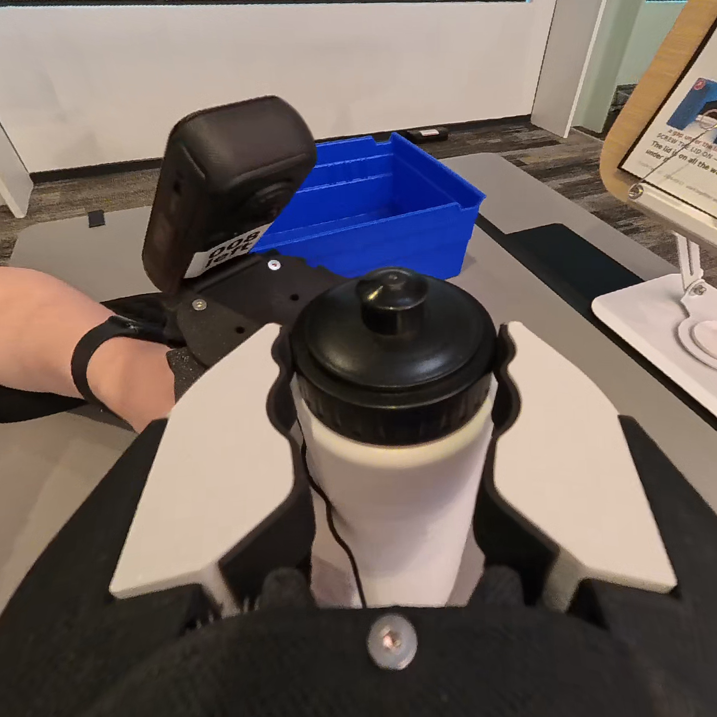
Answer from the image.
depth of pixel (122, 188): 2.41m.
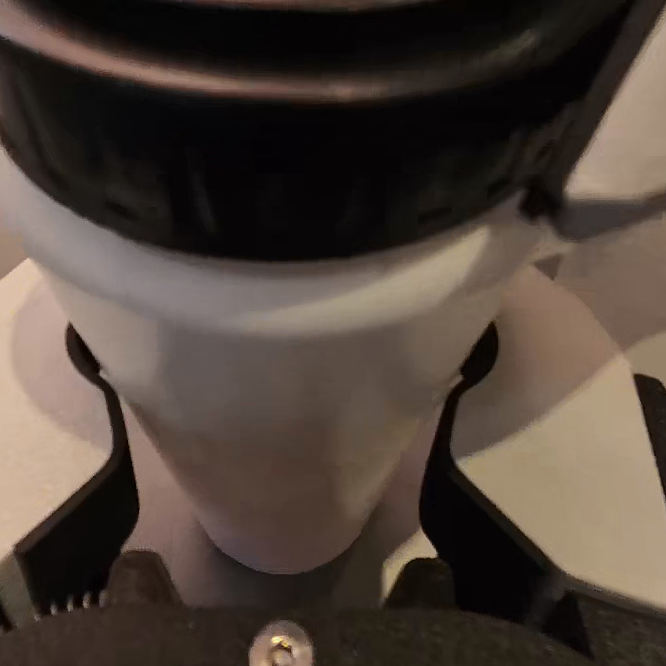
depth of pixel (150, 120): 0.04m.
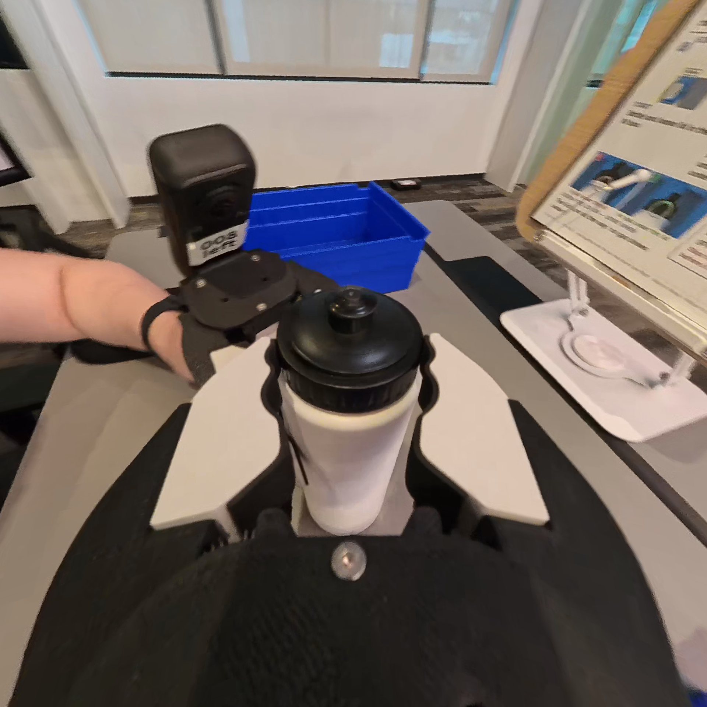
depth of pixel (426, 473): 0.07m.
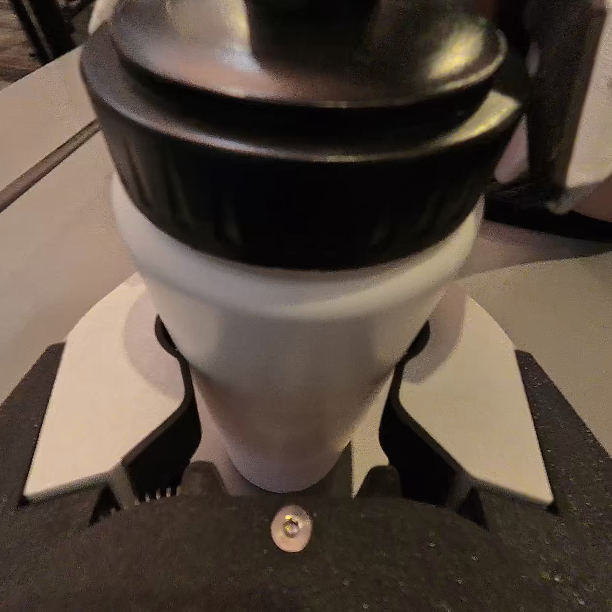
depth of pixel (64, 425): 0.07m.
